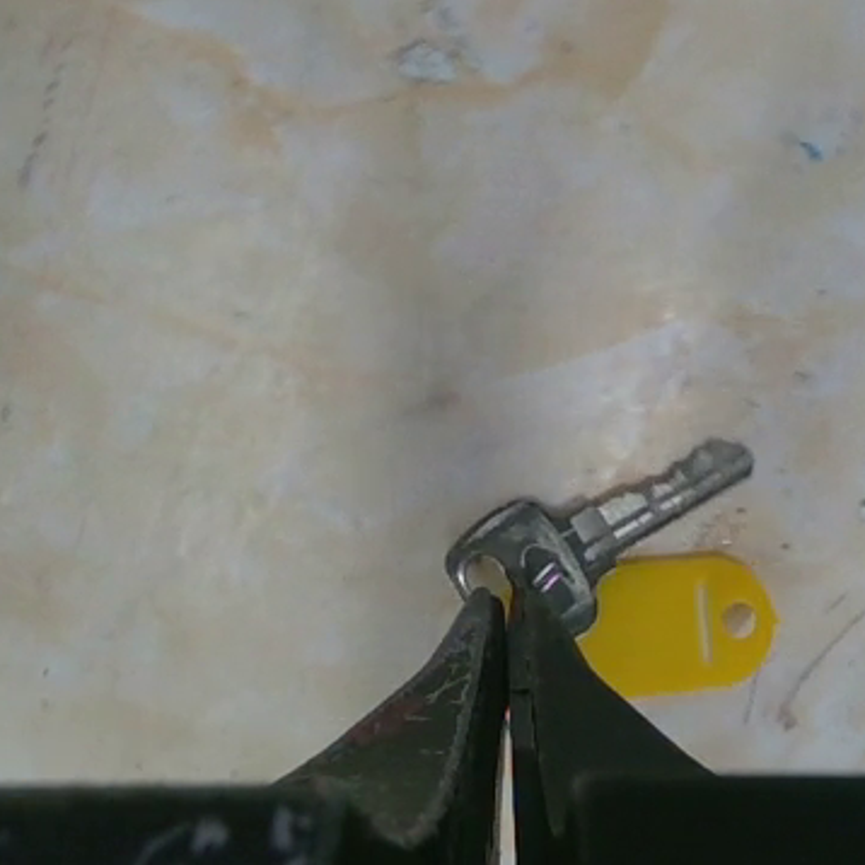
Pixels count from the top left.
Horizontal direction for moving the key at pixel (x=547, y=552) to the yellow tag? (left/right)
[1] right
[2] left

1

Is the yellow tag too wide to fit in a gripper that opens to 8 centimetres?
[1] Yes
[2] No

2

